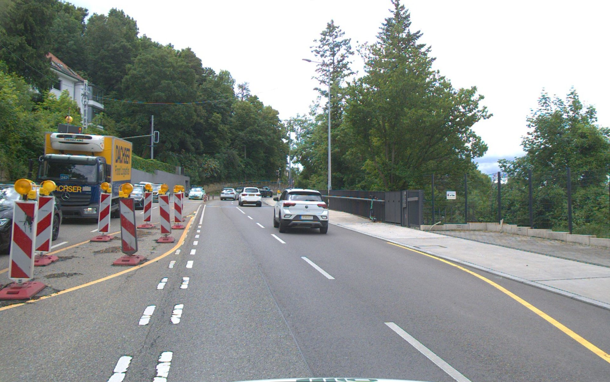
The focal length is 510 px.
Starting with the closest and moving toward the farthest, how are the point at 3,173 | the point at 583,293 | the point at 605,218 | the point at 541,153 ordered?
1. the point at 583,293
2. the point at 605,218
3. the point at 541,153
4. the point at 3,173

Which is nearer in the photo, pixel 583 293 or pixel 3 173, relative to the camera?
pixel 583 293

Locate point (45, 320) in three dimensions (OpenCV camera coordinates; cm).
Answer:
(-305, 146, 592)

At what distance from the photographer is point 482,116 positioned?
23.5m

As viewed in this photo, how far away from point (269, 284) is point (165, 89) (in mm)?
74398

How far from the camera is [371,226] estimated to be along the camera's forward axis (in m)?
22.5

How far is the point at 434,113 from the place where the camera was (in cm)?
2501

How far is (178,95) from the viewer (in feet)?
260

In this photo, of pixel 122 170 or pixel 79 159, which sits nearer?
pixel 79 159

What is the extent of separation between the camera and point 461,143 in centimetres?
2581

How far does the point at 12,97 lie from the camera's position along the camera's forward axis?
22109mm

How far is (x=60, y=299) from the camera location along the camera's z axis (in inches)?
276

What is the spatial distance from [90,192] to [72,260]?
31.8 ft

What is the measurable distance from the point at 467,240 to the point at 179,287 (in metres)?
11.1

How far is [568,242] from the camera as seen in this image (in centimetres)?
1557

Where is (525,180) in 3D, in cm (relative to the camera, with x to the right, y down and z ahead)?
(901, -31, 2146)

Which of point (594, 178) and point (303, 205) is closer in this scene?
point (303, 205)

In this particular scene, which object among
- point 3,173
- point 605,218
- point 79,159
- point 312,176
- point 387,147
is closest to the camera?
point 605,218

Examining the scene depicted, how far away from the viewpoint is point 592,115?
2186cm

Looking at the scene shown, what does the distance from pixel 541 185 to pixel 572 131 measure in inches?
101

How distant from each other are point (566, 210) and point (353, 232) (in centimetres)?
755

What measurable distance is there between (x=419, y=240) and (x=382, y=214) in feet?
29.4

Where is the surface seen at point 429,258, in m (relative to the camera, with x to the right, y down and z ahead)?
(2.87, 1.62, 12.29)
